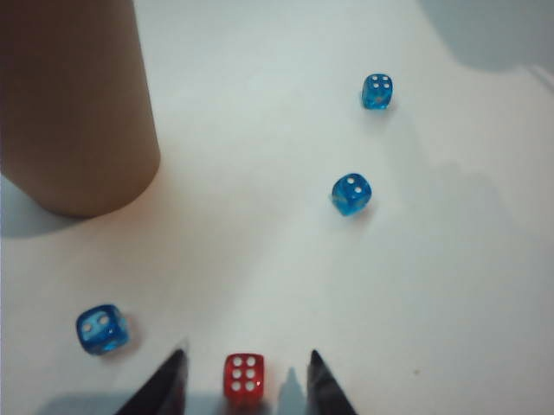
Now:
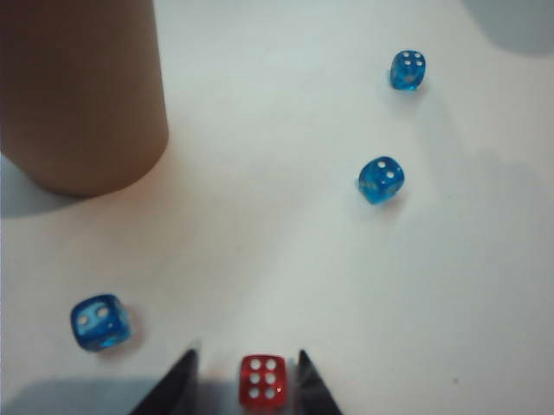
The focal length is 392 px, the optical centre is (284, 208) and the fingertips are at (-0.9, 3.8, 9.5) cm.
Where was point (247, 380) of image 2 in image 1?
[230, 375]
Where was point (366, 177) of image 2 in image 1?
[338, 192]
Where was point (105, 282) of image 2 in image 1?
[105, 293]
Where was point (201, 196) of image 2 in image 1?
[190, 214]
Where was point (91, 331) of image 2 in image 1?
[94, 337]
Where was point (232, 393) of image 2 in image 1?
[218, 389]
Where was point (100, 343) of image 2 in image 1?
[102, 347]
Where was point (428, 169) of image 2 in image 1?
[394, 182]
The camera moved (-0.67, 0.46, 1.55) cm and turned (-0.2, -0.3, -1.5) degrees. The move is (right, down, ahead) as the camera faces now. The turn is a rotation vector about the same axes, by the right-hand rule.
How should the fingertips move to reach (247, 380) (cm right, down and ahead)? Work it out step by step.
Same point in image 1: (230, 375)
Lens distortion: small
Without the rotation = (230, 375) rotated by (0.2, 0.3, 1.5) degrees = (228, 372)
Shift in x = 228 - 247 = -19 px
Pixels from centre = 228 - 284 = -56 px
Depth = (focal length · move right - pixels from centre · move ahead) / shift = (392 · (-0.67) - (-56) · 1.55) / (-19) = (-262.64 - (-86.8)) / (-19) = -175.84 / (-19) = 9.3 cm
Right of the camera = (x - centre x) · depth / focal length = (247 - 284) · 9.3 / 392 = -0.9 cm
Down from the camera = (y - centre y) · depth / focal length = (380 - 208) · 9.3 / 392 = 4.1 cm
Offset = (right, down, depth) - fingertips = (-0.9, 4.1, 9.3) - (-0.9, 3.8, 9.5) = (0.0, 0.3, -0.2) cm
Would the fingertips close on that exact spot? yes
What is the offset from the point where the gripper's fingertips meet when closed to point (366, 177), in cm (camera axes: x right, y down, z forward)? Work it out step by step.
Same point in image 1: (338, 192)
Lens distortion: small
Without the rotation = (338, 192) rotated by (0.2, 0.3, 1.5) degrees = (341, 192)
Shift in x = 341 - 366 = -25 px
Pixels from centre = 341 - 284 = 57 px
Depth = (focal length · move right - pixels from centre · move ahead) / shift = (392 · (-0.67) - 57 · 1.55) / (-25) = (-262.64 - 88.35) / (-25) = -350.99 / (-25) = 14.0 cm
Right of the camera = (x - centre x) · depth / focal length = (366 - 284) · 14.0 / 392 = 2.9 cm
Down from the camera = (y - centre y) · depth / focal length = (177 - 208) · 14.0 / 392 = -1.1 cm
Offset = (right, down, depth) - fingertips = (2.9, -1.1, 14.0) - (-0.9, 3.8, 9.5) = (3.8, -4.9, 4.5) cm
Would the fingertips close on that exact spot? no
